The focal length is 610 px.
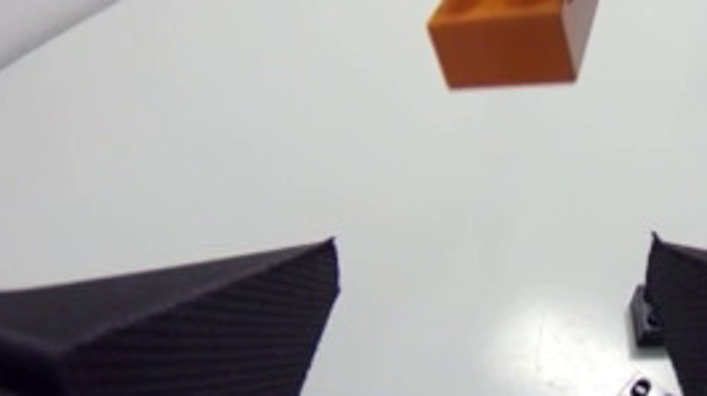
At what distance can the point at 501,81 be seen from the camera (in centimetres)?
12.7

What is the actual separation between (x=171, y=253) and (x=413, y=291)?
16.1 cm

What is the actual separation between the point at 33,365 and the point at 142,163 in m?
0.424

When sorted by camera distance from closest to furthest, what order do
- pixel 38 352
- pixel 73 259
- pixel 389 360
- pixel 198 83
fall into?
pixel 38 352 < pixel 389 360 < pixel 73 259 < pixel 198 83

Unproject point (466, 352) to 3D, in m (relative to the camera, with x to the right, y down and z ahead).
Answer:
(0.059, 0.085, 0.321)

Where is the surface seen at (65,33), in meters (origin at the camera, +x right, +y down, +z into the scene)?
(-0.336, -0.168, 0.615)

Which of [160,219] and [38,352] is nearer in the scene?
[38,352]

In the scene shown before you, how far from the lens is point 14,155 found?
1.559ft

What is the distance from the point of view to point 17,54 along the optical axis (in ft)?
1.976

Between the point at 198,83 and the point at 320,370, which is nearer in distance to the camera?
the point at 320,370

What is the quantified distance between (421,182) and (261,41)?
0.238 metres

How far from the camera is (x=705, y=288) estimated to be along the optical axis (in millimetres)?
85

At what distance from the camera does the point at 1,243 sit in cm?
40.8

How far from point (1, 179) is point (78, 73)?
5.84 inches

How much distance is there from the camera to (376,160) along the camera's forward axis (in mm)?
431

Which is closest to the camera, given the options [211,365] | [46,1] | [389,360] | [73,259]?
[211,365]

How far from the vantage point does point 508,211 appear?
38.6 cm

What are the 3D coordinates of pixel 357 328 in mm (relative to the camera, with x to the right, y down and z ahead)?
(0, 74, 340)

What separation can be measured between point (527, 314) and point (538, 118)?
176mm

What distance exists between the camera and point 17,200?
0.437m

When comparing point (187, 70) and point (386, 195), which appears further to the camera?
point (187, 70)

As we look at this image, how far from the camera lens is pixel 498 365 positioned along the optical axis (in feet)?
1.026
